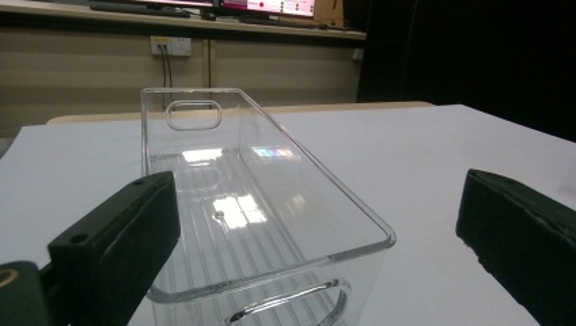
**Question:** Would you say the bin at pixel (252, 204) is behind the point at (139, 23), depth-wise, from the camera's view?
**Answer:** no

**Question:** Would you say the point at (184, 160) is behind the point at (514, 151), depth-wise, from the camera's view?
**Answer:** no

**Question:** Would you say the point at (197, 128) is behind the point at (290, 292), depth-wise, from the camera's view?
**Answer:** yes

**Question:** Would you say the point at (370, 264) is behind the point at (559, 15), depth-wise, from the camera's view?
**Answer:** no

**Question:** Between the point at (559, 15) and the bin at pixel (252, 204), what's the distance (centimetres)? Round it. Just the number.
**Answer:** 108

